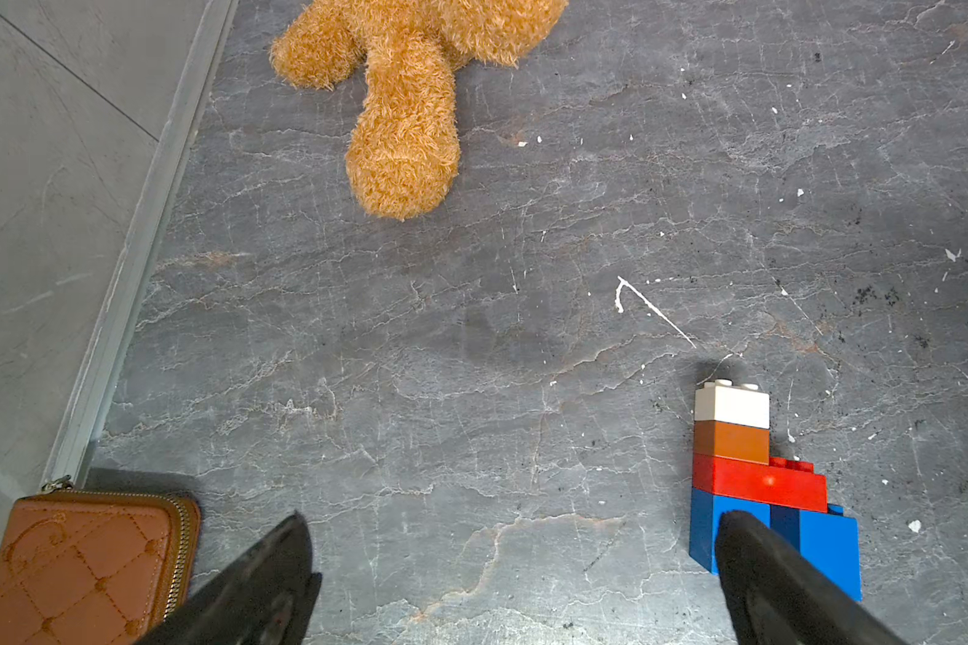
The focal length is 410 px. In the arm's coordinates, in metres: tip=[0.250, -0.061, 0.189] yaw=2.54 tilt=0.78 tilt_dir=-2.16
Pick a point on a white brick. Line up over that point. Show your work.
White brick: at (730, 405)
Where the gripper would land: (522, 485)
Error right in the picture ~ 0.123 m
Error up in the picture ~ 0.043 m
Picture right, in the arm's axes = (cos(yaw), sin(yaw)) = (cos(2.54), sin(2.54)) = (-0.824, 0.566)
Picture up, in the arm's axes = (-sin(yaw), cos(yaw)) = (-0.566, -0.824)
Move = error right * picture right + error up * picture up = 0.123 * (-0.824, 0.566) + 0.043 * (-0.566, -0.824) = (-0.126, 0.034) m
New position = tip + move = (0.250, -0.061) + (-0.126, 0.034) = (0.124, -0.027) m
Length of the move = sqrt((-0.126)**2 + 0.034**2) = 0.131 m
Lined up already (within 0.02 m)? 0.131 >= 0.02, so no
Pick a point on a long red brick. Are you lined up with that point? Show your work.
Long red brick: at (761, 485)
Where the gripper would land: (522, 485)
Error right in the picture ~ 0.136 m
Error up in the picture ~ 0.002 m
Picture right, in the arm's axes = (cos(yaw), sin(yaw)) = (cos(2.54), sin(2.54)) = (-0.824, 0.566)
Picture up, in the arm's axes = (-sin(yaw), cos(yaw)) = (-0.566, -0.824)
Move = error right * picture right + error up * picture up = 0.136 * (-0.824, 0.566) + 0.002 * (-0.566, -0.824) = (-0.113, 0.075) m
New position = tip + move = (0.250, -0.061) + (-0.113, 0.075) = (0.137, 0.014) m
Length of the move = sqrt((-0.113)**2 + 0.075**2) = 0.136 m
Lined up (within 0.02 m)? 0.136 >= 0.02, so no
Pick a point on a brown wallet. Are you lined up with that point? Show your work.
Brown wallet: at (75, 589)
Where the gripper would land: (522, 485)
Error right in the picture ~ -0.247 m
Error up in the picture ~ -0.050 m
Picture right, in the arm's axes = (cos(yaw), sin(yaw)) = (cos(2.54), sin(2.54)) = (-0.824, 0.566)
Picture up, in the arm's axes = (-sin(yaw), cos(yaw)) = (-0.566, -0.824)
Move = error right * picture right + error up * picture up = -0.247 * (-0.824, 0.566) + (-0.050) * (-0.566, -0.824) = (0.232, -0.099) m
New position = tip + move = (0.250, -0.061) + (0.232, -0.099) = (0.482, -0.160) m
Length of the move = sqrt(0.232**2 + (-0.099)**2) = 0.252 m
Lined up (within 0.02 m)? 0.252 >= 0.02, so no
